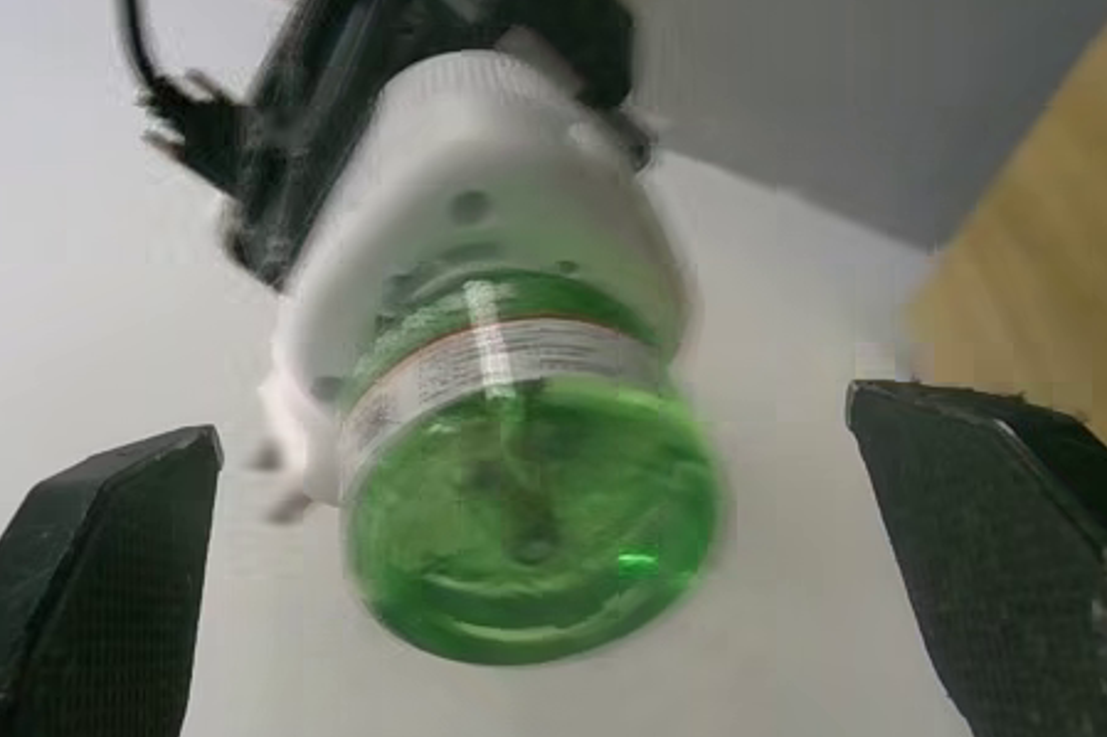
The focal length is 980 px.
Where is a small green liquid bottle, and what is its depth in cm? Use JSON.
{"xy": [528, 481], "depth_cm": 11.6}
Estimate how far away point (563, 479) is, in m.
0.12
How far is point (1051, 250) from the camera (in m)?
0.51
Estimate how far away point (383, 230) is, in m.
0.14
